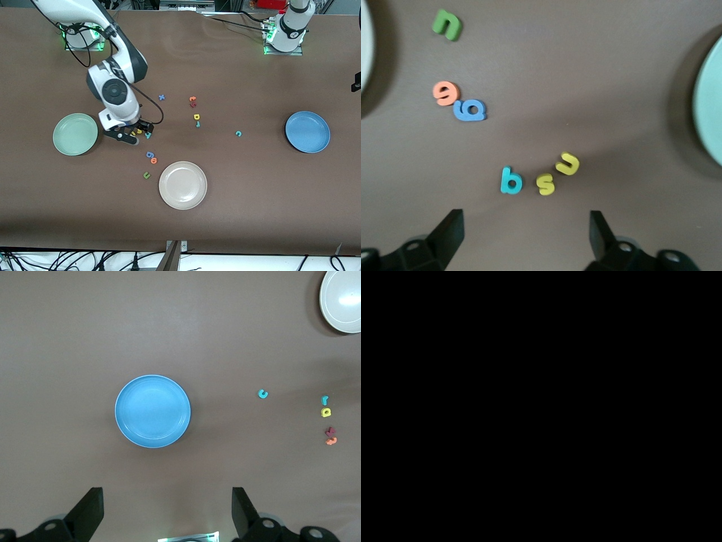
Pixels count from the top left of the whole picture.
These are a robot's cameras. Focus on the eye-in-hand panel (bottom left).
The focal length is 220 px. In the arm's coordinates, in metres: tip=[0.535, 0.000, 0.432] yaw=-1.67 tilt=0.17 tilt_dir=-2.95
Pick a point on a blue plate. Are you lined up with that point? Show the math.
Blue plate: pixel (153, 411)
Spot straight below the gripper: (170, 392)
Error right in the picture ~ -0.048 m
Error up in the picture ~ -0.051 m
Picture right, in the arm's axes = (cos(yaw), sin(yaw)) = (cos(-1.67), sin(-1.67)) = (-0.099, -0.995)
Picture up, in the arm's axes = (-sin(yaw), cos(yaw)) = (0.995, -0.099)
Move = error right * picture right + error up * picture up = -0.048 * (-0.099, -0.995) + (-0.051) * (0.995, -0.099) = (-0.046, 0.053) m
Target = tip + move = (0.535, 0.000) + (-0.046, 0.053) = (0.489, 0.053) m
Distance to move = sqrt((-0.046)**2 + 0.053**2) = 0.070 m
Lined up (within 0.02 m)? 0.070 >= 0.02, so no
